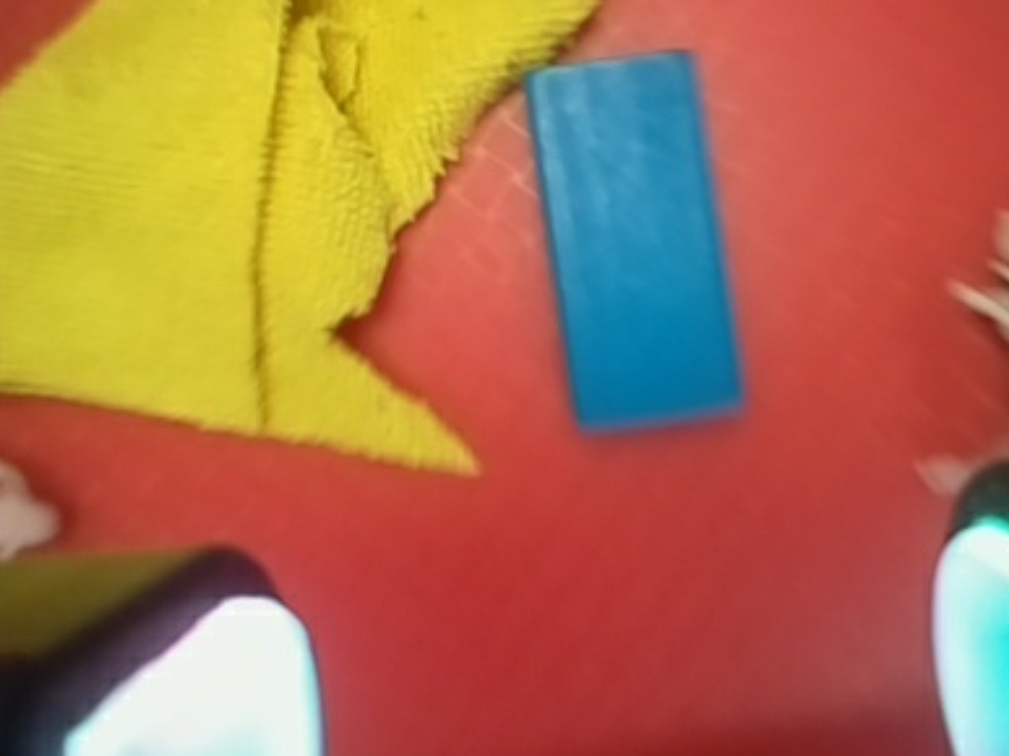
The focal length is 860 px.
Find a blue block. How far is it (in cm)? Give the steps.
Location: (634, 238)
Edges: (608, 61), (663, 427)
Size in the image = √((663 - 608)² + (427 - 61)²) = 370 px
True size ≈ 6.2 cm
Depth = focal length · true size / size in the image = 860 · 6.2 / 370 = 14.4 cm
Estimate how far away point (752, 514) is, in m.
0.160
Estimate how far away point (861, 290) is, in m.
0.161
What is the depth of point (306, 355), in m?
0.149
